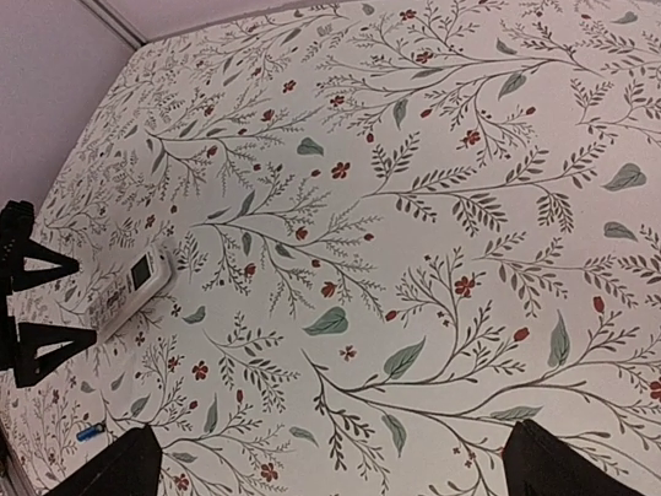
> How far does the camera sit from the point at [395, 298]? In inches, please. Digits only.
10.7
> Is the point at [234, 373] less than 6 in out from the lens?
No
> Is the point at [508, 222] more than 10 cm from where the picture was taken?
Yes
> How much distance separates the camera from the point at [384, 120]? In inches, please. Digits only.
13.2
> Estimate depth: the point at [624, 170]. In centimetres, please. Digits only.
22.6
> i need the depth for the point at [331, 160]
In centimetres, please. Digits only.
34.5
